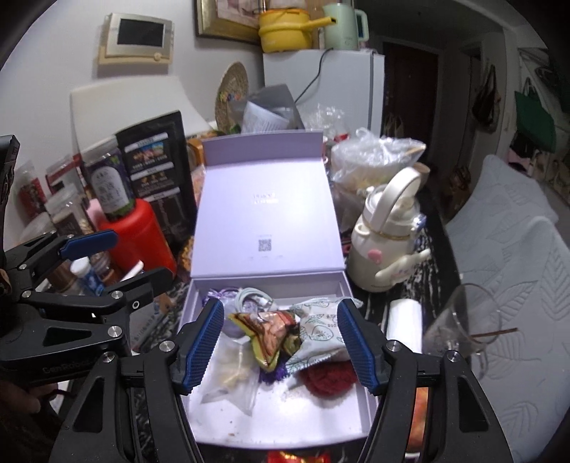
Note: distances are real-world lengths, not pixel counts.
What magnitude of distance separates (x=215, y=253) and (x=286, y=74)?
32.87 inches

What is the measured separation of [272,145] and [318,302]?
281 mm

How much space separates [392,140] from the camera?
335mm

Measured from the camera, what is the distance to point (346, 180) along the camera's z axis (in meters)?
0.355

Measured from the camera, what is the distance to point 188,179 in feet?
1.174

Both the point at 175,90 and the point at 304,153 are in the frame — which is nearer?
the point at 304,153

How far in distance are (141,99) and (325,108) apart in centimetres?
51.3

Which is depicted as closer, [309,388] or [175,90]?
[309,388]

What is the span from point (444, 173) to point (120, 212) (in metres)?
3.478

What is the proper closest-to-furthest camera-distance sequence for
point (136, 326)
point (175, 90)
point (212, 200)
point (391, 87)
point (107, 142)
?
point (107, 142) < point (136, 326) < point (212, 200) < point (175, 90) < point (391, 87)

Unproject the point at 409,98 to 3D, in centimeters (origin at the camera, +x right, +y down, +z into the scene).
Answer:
(197.9, -222.1, 239.3)

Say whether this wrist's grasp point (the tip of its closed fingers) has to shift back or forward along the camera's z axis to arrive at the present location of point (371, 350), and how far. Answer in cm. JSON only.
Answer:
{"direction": "back", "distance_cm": 5.3}

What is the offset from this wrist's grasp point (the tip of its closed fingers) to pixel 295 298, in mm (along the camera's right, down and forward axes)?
(22, 49, 200)

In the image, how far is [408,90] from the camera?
232.5 cm

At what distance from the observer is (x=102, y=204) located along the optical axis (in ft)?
0.770

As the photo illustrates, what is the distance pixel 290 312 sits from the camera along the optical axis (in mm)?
254

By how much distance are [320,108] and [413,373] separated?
2.261 feet

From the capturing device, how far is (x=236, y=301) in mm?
289

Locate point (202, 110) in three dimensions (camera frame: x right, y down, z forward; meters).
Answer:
(-0.263, -0.448, 0.609)

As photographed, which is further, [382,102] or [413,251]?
[382,102]

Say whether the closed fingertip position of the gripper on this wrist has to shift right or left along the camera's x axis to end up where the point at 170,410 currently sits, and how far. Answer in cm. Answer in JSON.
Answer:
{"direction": "left", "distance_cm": 3.5}

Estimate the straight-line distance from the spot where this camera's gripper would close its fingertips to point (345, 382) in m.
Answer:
0.148

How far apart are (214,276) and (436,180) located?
10.628ft

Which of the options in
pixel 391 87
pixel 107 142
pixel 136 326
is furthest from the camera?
pixel 391 87

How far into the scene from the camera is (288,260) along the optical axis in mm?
306

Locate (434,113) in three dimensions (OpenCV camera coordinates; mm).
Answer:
(2394, -2012, 2342)

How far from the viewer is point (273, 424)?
19.2cm
